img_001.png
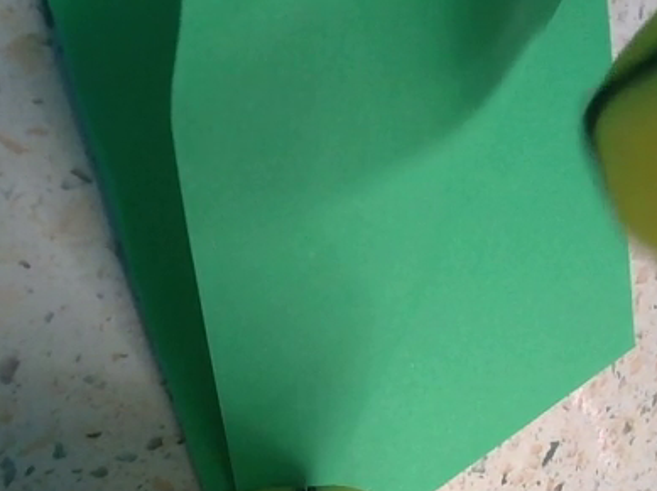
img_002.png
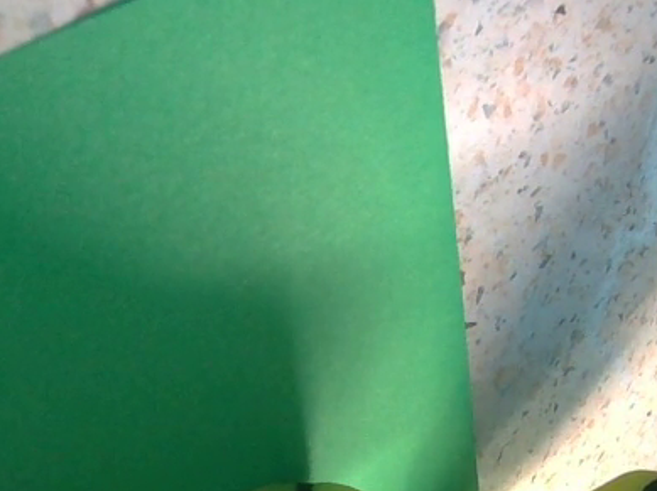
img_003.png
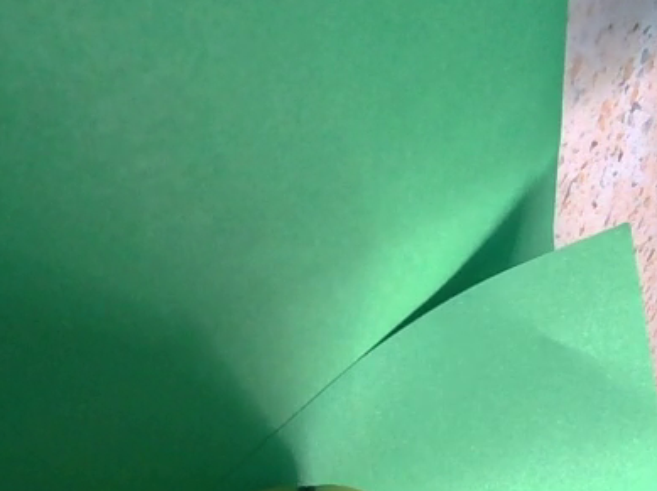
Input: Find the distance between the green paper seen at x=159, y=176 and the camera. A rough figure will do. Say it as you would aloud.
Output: six centimetres
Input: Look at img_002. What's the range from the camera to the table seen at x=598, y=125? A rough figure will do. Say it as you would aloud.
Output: eleven centimetres
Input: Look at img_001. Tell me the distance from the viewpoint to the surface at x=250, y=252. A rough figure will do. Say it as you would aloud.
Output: eight centimetres
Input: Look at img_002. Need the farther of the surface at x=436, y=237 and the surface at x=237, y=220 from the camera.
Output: the surface at x=436, y=237
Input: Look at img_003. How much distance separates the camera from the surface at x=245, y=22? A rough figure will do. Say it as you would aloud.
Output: six centimetres
